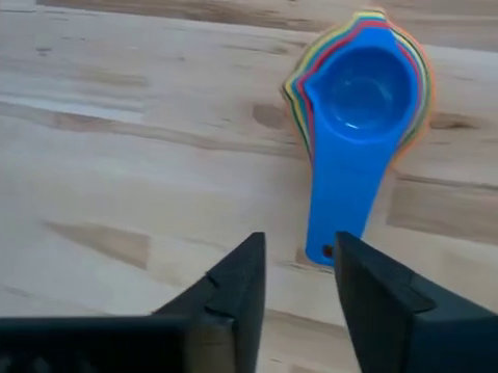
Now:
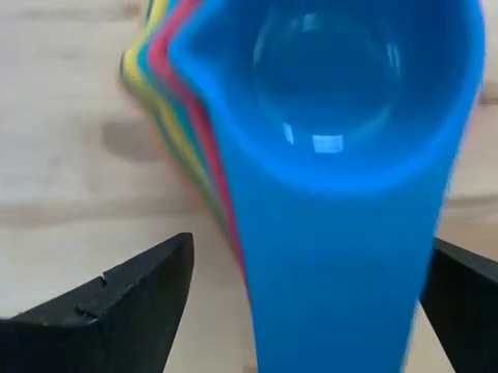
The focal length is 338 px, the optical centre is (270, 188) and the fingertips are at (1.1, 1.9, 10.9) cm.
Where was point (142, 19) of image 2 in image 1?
[294, 66]
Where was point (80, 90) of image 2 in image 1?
[245, 86]
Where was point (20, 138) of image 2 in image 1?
[211, 105]
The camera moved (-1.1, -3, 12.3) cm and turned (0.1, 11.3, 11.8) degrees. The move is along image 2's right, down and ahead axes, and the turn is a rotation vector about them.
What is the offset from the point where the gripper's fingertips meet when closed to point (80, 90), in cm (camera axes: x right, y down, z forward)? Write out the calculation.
Match in image 1: (245, 86)
Lens distortion: small
With the camera's turn undone = (245, 86) rotated by (-0.1, -11.3, -11.8) degrees = (155, 97)
Parallax in x = 155 − 80 = 75 px
Pixels from centre = 155 − 270 = -115 px
Depth = (focal length × move right − pixels from centre × move ahead) / parallax = (338 × (-1.1) − (-115) × 12.3) / 75 = (-371.8 − (-1414.5)) / 75 = 1042.7 / 75 = 13.9 cm
Right of the camera = (x − centre x) × depth / focal length = (80 − 270) × 13.9 / 338 = -7.8 cm
Down from the camera = (y − centre y) × depth / focal length = (90 − 188) × 13.9 / 338 = -4.0 cm
From the fingertips = (right, down, depth) − fingertips = (-7.8, -4.0, 13.9) − (1.1, 1.9, 10.9) = (-8.9, -5.9, 3.0) cm
Is that point where the fingertips would close? no
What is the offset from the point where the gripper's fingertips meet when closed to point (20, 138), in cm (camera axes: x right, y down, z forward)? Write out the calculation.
Match in image 1: (211, 105)
Lens distortion: small
With the camera's turn undone = (211, 105) rotated by (-0.1, -11.3, -11.8) degrees = (122, 122)
Parallax in x = 122 − 20 = 102 px
Pixels from centre = 122 − 270 = -148 px
Depth = (focal length × move right − pixels from centre × move ahead) / parallax = (338 × (-1.1) − (-148) × 12.3) / 102 = (-371.8 − (-1820.4)) / 102 = 1448.6 / 102 = 14.2 cm
Right of the camera ≈ -10.7 cm
Down from the camera ≈ -2.1 cm
From the fingertips = (right, down, depth) − fingertips = (-10.7, -2.1, 14.2) − (1.1, 1.9, 10.9) = (-11.8, -4.0, 3.3) cm
Is that point where the fingertips would close? no
